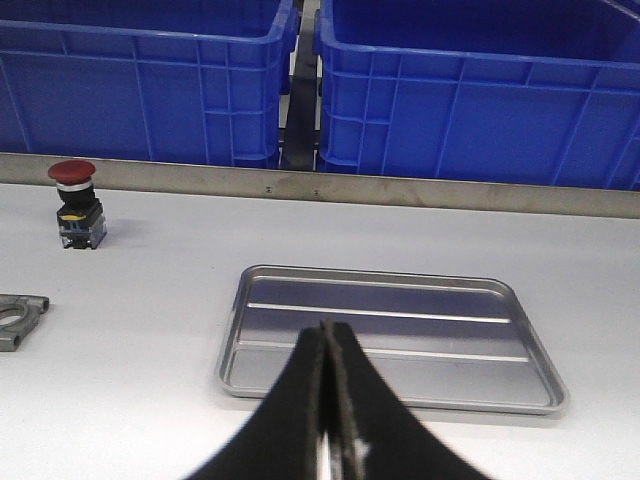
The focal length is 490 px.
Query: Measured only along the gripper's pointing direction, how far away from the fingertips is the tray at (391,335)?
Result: 23.2 centimeters
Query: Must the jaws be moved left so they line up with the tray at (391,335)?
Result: nope
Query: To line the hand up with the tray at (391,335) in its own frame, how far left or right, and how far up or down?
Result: 5.3 centimeters to the right and 14.1 centimeters down
